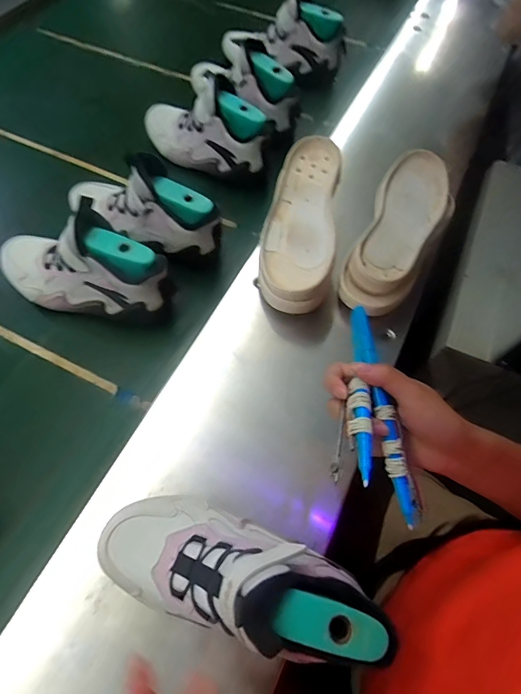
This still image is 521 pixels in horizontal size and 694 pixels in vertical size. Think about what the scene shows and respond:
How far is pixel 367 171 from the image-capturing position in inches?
27.66

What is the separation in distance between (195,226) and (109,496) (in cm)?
33.5

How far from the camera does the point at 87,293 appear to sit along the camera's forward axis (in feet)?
1.60

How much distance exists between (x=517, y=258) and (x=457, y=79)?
0.64m

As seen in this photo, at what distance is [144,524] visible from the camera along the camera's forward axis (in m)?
0.35

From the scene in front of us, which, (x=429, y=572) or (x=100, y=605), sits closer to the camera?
(x=100, y=605)

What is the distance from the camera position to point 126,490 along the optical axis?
1.346ft

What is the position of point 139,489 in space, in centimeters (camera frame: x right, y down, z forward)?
(-12.7, 14.8, 41.0)

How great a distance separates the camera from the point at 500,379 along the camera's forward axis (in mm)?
541

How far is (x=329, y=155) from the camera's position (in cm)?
54.2

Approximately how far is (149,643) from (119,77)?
0.90m

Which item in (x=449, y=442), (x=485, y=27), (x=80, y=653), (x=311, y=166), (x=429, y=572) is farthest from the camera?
(x=485, y=27)

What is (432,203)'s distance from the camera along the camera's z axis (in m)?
0.53

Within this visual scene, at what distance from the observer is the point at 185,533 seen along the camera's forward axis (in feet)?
1.13

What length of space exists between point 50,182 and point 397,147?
1.903 ft

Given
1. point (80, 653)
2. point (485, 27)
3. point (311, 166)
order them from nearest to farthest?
1. point (80, 653)
2. point (311, 166)
3. point (485, 27)

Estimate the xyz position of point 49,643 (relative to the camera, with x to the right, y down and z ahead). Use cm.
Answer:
(-18.5, 26.0, 34.4)

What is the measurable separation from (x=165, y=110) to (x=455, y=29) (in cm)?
62.2

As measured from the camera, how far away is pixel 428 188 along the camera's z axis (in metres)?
0.54

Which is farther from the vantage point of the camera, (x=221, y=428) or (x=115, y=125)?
(x=115, y=125)

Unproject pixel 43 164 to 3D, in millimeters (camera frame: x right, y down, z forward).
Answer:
(-363, -306, 655)

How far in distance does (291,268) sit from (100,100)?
0.58m
